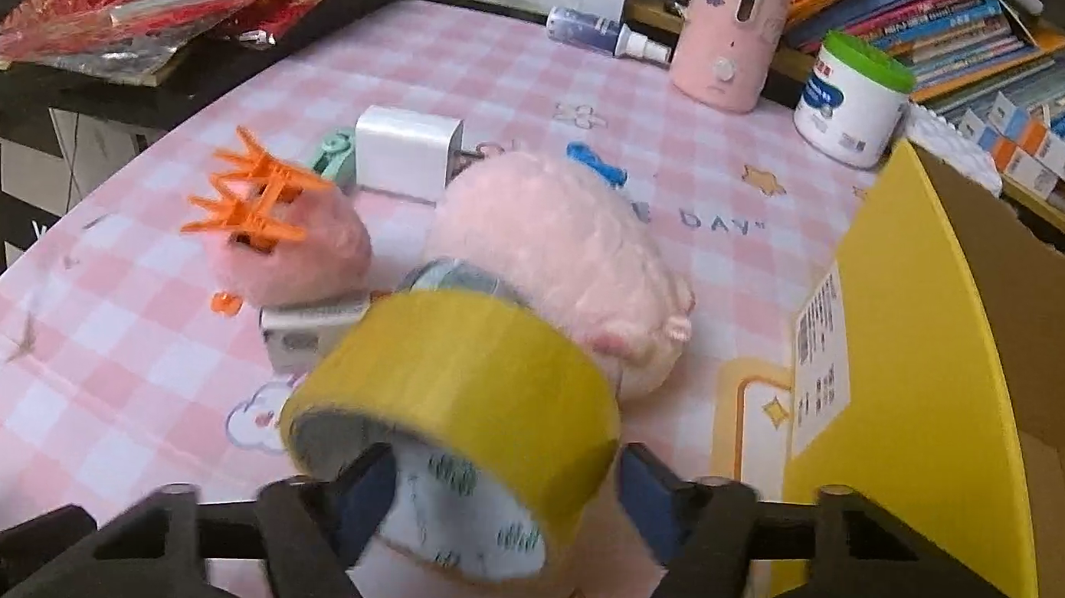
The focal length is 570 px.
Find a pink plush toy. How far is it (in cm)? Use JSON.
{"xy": [540, 223], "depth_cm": 19.6}
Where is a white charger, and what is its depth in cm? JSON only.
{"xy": [404, 150], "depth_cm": 28.1}
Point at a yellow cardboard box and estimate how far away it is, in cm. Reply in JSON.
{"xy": [966, 371], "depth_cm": 11.4}
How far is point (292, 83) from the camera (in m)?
0.39
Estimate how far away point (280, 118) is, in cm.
35.2
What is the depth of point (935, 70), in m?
0.47
